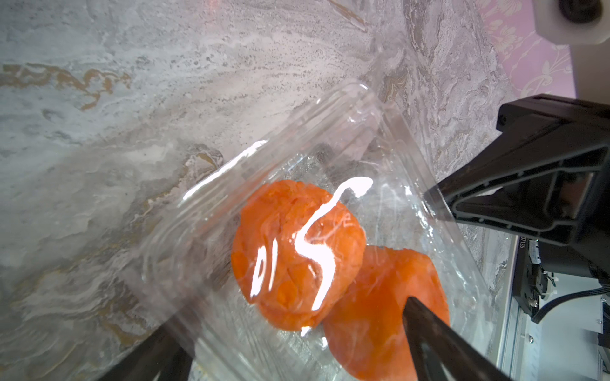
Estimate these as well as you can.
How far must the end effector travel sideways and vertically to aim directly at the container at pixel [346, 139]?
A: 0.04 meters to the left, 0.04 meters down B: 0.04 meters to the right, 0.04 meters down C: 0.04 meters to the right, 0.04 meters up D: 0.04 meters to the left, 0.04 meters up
C
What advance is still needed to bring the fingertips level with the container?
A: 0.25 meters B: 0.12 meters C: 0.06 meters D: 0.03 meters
B
